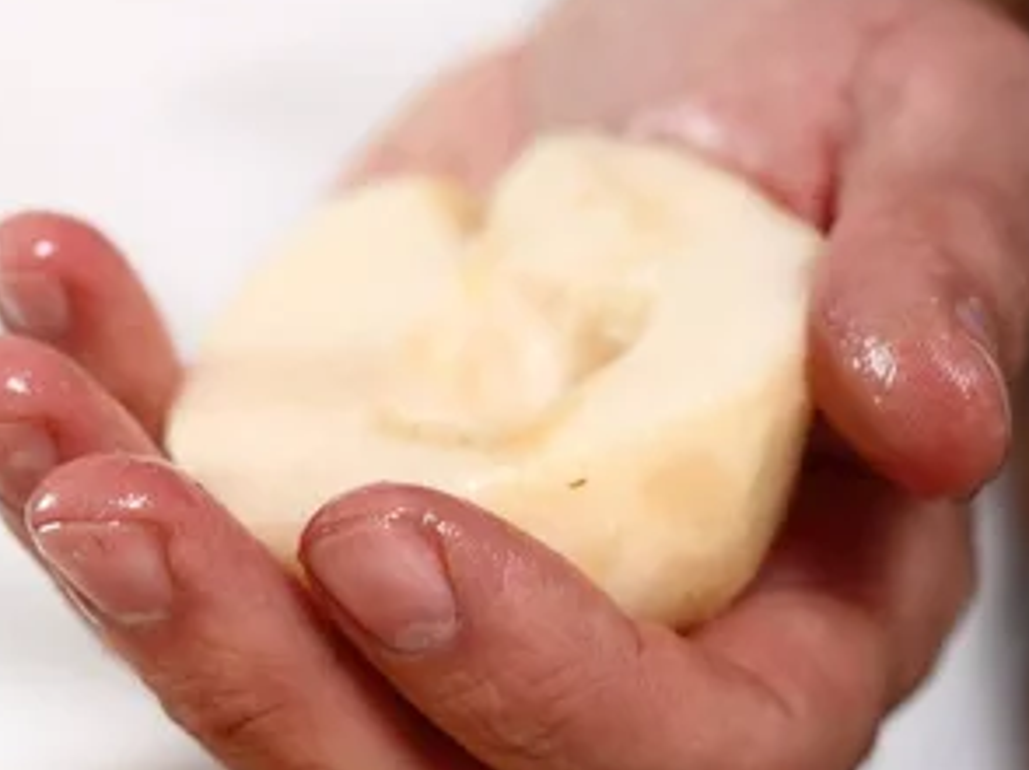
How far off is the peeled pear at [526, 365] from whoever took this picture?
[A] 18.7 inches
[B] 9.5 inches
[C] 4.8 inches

A

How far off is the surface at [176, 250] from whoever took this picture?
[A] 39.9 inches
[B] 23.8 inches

B

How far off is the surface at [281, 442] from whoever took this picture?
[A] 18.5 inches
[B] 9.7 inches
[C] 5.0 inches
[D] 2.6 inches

A

